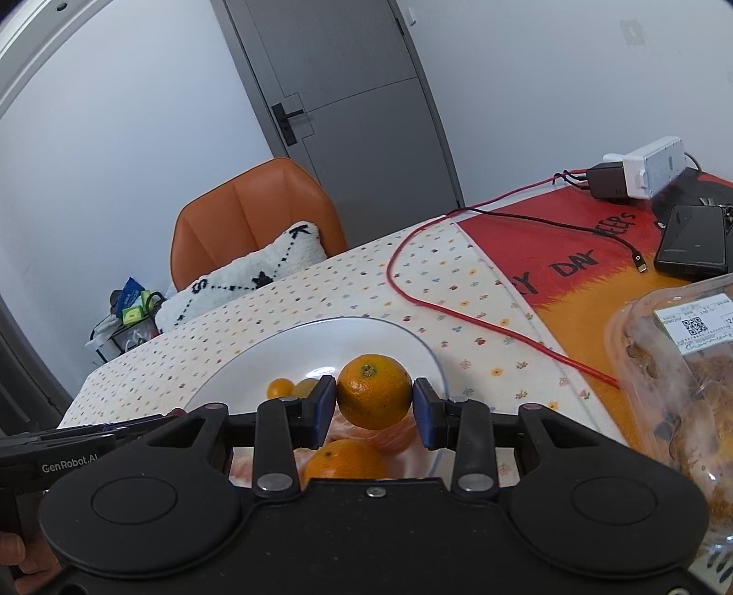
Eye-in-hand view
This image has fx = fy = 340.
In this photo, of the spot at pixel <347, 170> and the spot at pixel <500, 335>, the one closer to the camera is the spot at pixel <500, 335>.
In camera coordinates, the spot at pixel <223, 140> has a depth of 1.5 metres.
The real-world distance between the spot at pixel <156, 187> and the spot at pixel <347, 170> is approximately 1.1 metres.
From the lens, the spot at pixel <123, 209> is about 1.6 metres away.
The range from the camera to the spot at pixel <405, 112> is 1.6 metres.
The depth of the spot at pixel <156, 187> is 1.6 metres.
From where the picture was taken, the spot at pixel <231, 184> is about 0.9 metres away.
